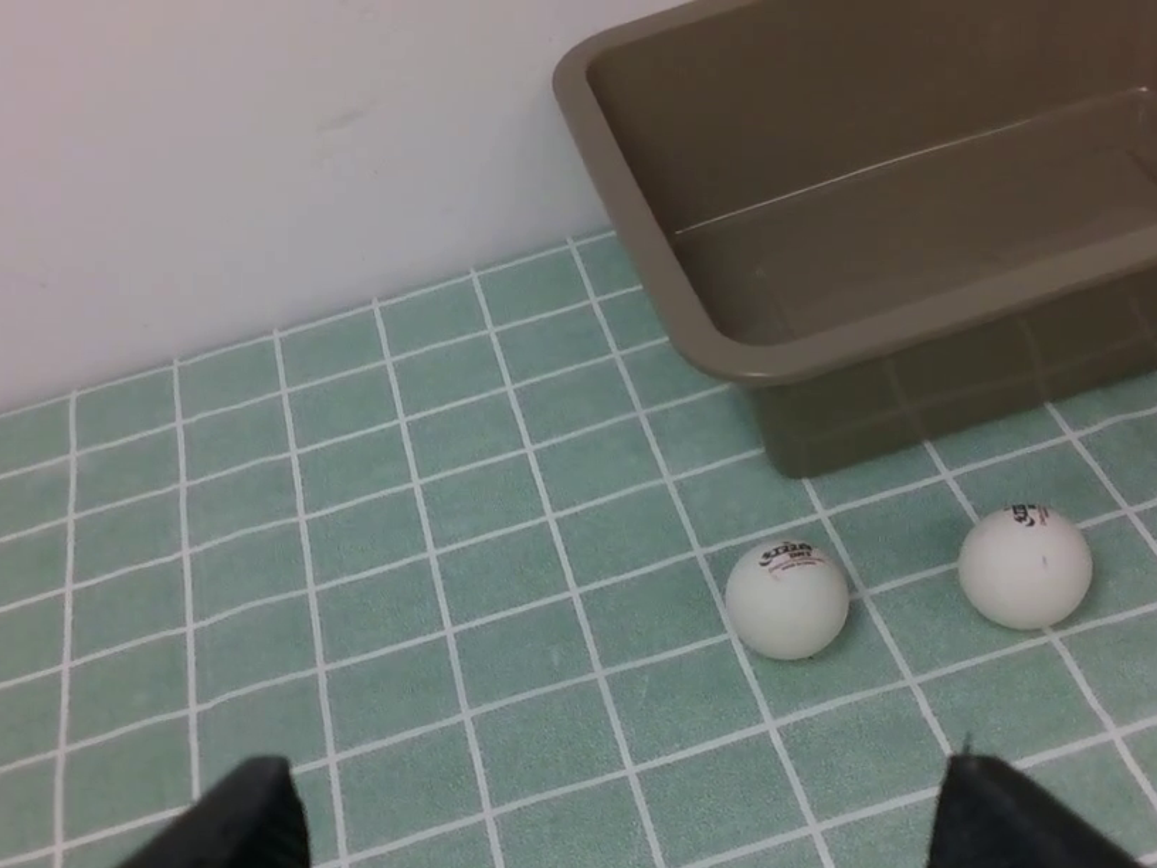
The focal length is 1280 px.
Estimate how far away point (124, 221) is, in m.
0.551
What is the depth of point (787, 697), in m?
0.422
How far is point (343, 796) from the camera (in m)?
0.428
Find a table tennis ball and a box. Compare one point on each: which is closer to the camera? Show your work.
Table tennis ball: at (1027, 558), depth ~ 39.8 cm
Box: at (926, 257), depth ~ 54.8 cm
Comparison: 39.8 < 54.8
Answer: table tennis ball
